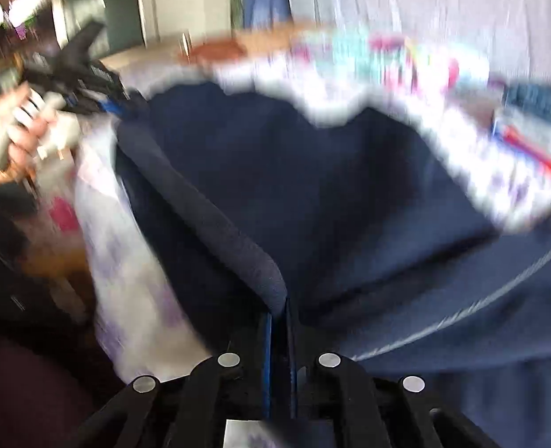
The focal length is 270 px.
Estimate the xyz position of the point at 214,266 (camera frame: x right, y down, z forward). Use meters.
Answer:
(-0.032, 0.022, 0.139)

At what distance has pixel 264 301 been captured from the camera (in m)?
0.112

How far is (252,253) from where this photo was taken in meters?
0.127

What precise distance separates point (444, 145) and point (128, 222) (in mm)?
355

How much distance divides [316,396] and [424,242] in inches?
5.01

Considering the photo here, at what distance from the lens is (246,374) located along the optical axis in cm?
7.0

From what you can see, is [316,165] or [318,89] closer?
[316,165]

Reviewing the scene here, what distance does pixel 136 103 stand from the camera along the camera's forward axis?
297 mm

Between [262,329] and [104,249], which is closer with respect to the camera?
[262,329]

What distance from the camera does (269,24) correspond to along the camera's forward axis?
1.189 metres

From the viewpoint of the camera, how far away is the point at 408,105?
379 mm

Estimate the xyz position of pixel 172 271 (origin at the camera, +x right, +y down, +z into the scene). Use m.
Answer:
(-0.058, 0.027, 0.145)

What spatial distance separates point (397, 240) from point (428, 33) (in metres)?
0.910

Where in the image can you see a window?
(24,25)

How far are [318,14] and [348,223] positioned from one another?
1.173 meters

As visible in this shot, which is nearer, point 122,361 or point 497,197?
point 122,361

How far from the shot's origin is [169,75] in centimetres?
63.6

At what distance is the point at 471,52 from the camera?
1.588ft
